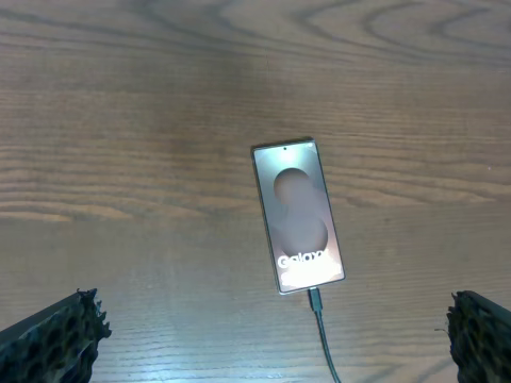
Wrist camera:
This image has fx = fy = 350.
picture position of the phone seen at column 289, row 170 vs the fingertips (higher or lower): higher
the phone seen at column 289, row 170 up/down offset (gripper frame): down: 7.8 centimetres
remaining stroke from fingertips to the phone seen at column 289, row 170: 29.1 centimetres
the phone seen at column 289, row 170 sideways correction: right: 2.5 centimetres
